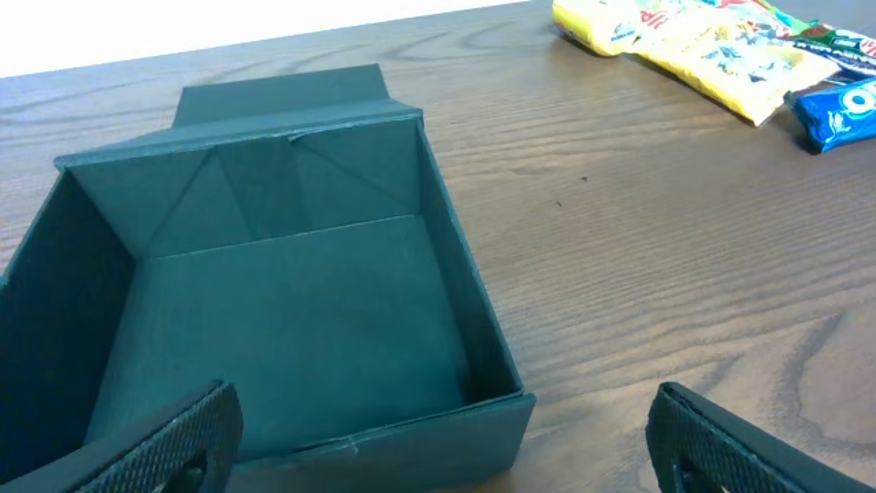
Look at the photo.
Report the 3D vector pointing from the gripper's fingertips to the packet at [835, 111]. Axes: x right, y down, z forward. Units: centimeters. (32.0, -14.3, 26.1)
